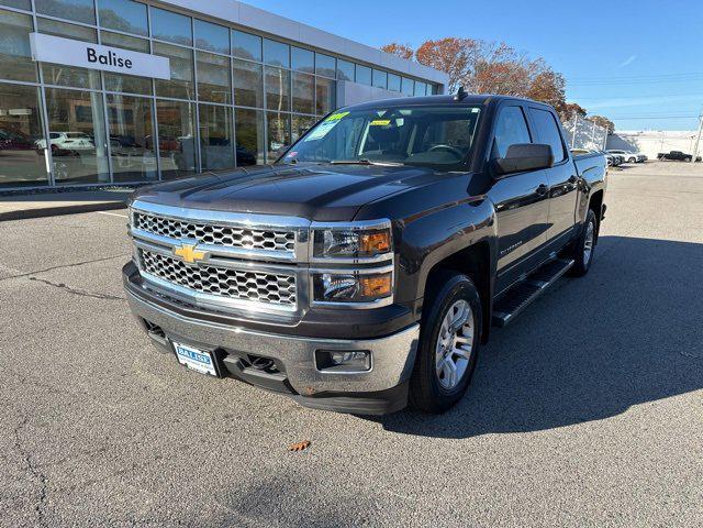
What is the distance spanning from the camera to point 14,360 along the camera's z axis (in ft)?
12.6

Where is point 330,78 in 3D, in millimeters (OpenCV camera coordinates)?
(-965, -8341, 23219)

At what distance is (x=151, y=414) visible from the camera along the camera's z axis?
3.15m

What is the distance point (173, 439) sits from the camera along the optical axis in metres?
2.90

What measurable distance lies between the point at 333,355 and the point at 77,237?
770cm

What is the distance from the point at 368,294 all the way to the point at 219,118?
17976 millimetres

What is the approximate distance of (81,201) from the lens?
12117mm

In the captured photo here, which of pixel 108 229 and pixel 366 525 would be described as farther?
pixel 108 229

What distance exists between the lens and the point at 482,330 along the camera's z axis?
11.9ft

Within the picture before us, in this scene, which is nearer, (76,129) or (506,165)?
(506,165)

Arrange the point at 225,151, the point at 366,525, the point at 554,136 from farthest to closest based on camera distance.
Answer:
1. the point at 225,151
2. the point at 554,136
3. the point at 366,525

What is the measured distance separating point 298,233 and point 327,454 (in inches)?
48.6

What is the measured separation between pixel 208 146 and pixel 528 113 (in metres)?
15.8

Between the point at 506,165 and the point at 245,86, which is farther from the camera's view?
the point at 245,86

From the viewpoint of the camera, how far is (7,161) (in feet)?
44.4

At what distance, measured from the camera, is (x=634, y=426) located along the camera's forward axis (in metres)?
3.11

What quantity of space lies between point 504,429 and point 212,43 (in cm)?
1815

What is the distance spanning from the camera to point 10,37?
1328 cm

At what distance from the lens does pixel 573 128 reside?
162ft

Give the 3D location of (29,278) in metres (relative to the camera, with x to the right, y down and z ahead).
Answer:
(-3.75, 0.17, 6.00)

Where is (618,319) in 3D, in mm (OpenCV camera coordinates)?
(2575, 534, 4961)

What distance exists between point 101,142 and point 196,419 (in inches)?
580

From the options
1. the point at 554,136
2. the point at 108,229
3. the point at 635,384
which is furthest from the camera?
the point at 108,229
